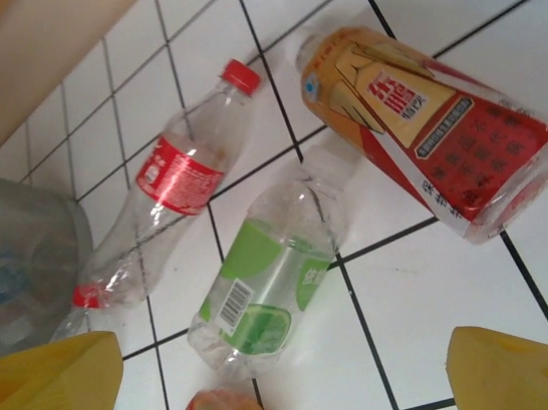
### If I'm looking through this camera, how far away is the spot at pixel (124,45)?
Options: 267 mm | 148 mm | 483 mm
483 mm

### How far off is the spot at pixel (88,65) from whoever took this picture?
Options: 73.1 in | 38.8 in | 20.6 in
20.6 in

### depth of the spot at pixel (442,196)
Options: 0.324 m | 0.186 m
0.186 m

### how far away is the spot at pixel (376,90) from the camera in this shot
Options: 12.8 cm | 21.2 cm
21.2 cm

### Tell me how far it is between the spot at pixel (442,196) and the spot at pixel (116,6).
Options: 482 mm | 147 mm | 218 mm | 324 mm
482 mm

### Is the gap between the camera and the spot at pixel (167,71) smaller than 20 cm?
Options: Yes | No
No

